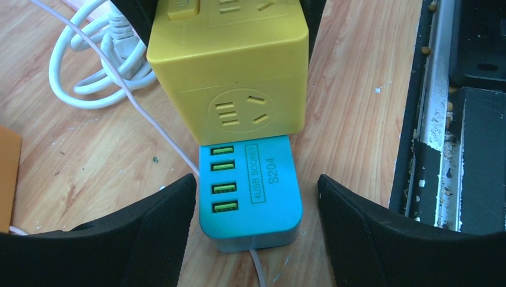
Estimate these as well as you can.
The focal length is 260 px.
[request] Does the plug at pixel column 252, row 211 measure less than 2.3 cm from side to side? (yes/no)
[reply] no
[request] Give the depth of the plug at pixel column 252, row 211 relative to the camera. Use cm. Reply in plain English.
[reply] The camera is 11.8 cm from the plug at pixel column 252, row 211.
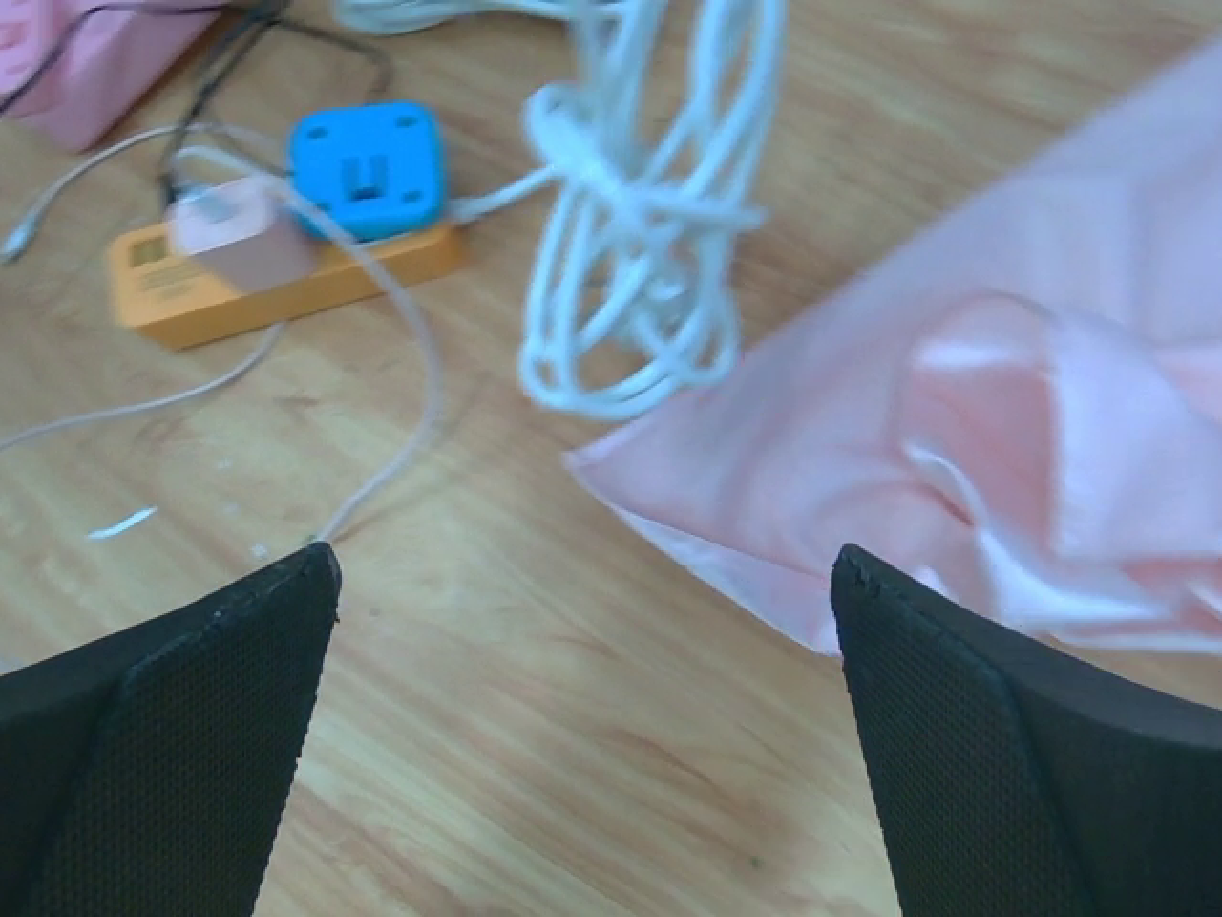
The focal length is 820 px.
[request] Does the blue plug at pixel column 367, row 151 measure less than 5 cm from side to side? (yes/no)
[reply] no
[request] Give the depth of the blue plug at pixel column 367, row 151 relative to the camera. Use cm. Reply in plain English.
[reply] The camera is 35.8 cm from the blue plug at pixel column 367, row 151.
